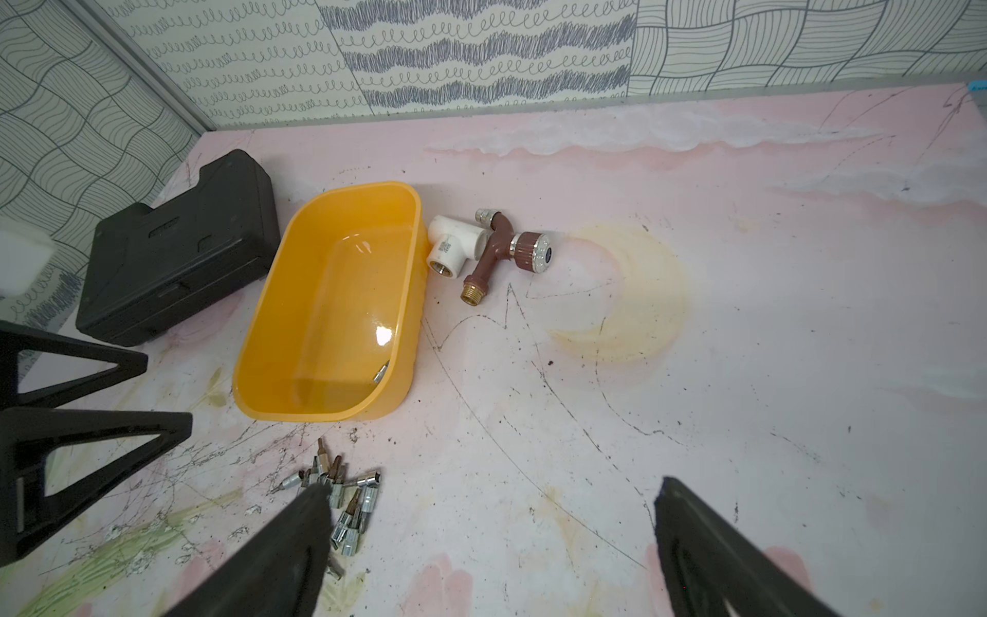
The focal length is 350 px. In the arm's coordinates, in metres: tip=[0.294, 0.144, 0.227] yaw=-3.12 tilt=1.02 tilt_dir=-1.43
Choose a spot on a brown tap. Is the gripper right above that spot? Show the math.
Brown tap: at (526, 247)
Spot straight below the gripper: (544, 517)
Gap right in the image: about 0.002 m
Gap up in the image: about 0.217 m
Image right, in the arm's axes = (cos(yaw), sin(yaw)) = (cos(-3.12), sin(-3.12)) = (-1.000, -0.022)
Image up, in the arm's axes = (-sin(yaw), cos(yaw)) = (0.022, -1.000)
Move = gap right * image right + gap up * image up = 0.002 * (-1.000, -0.022) + 0.217 * (0.022, -1.000) = (0.003, -0.217) m
Goal = tip + move = (0.294, 0.144) + (0.003, -0.217) = (0.297, -0.073) m
Length of the move = sqrt(0.003^2 + (-0.217)^2) = 0.217 m
Lined up (within 0.02 m)? 0.217 >= 0.02, so no
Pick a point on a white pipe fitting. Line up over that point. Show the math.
White pipe fitting: at (457, 238)
Spot straight below the gripper: (544, 517)
Gap right in the image: about -0.072 m
Gap up in the image: about 0.242 m
Image right, in the arm's axes = (cos(yaw), sin(yaw)) = (cos(-3.12), sin(-3.12)) = (-1.000, -0.022)
Image up, in the arm's axes = (-sin(yaw), cos(yaw)) = (0.022, -1.000)
Move = gap right * image right + gap up * image up = -0.072 * (-1.000, -0.022) + 0.242 * (0.022, -1.000) = (0.077, -0.240) m
Goal = tip + move = (0.294, 0.144) + (0.077, -0.240) = (0.371, -0.096) m
Length of the move = sqrt(0.077^2 + (-0.240)^2) = 0.252 m
Lined up before the move (within 0.02 m)? 0.252 >= 0.02, so no
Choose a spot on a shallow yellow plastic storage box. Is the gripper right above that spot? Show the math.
Shallow yellow plastic storage box: at (337, 318)
Spot straight below the gripper: (544, 517)
Gap right in the image: about -0.223 m
Gap up in the image: about 0.186 m
Image right, in the arm's axes = (cos(yaw), sin(yaw)) = (cos(-3.12), sin(-3.12)) = (-1.000, -0.022)
Image up, in the arm's axes = (-sin(yaw), cos(yaw)) = (0.022, -1.000)
Move = gap right * image right + gap up * image up = -0.223 * (-1.000, -0.022) + 0.186 * (0.022, -1.000) = (0.227, -0.181) m
Goal = tip + move = (0.294, 0.144) + (0.227, -0.181) = (0.521, -0.037) m
Length of the move = sqrt(0.227^2 + (-0.181)^2) = 0.290 m
Lined up (within 0.02 m)? 0.290 >= 0.02, so no
